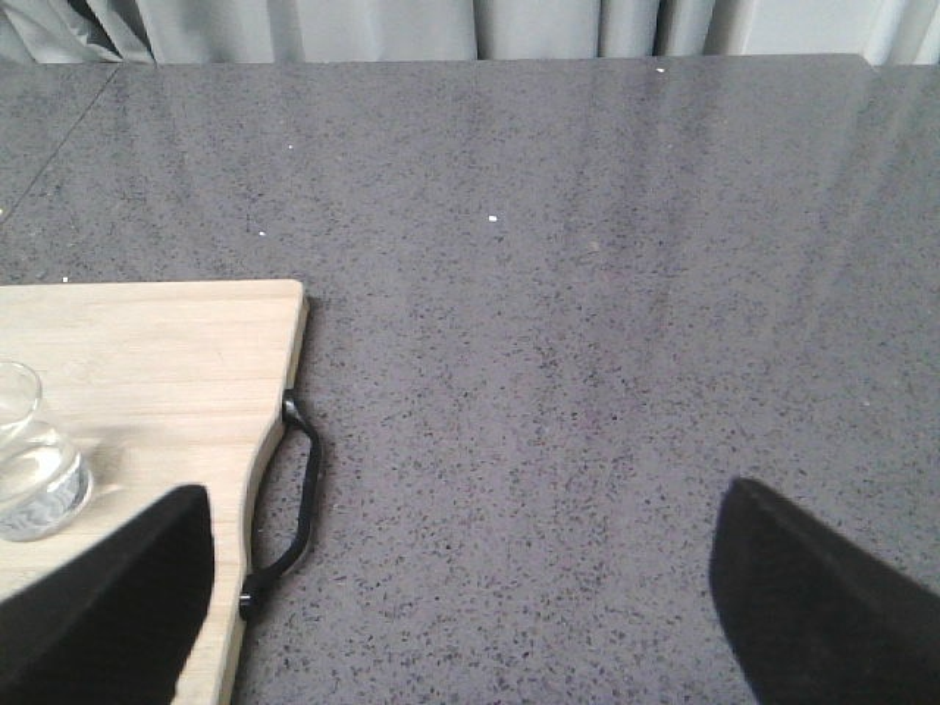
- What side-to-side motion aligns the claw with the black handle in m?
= left 0.071
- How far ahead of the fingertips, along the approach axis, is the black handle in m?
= 0.175
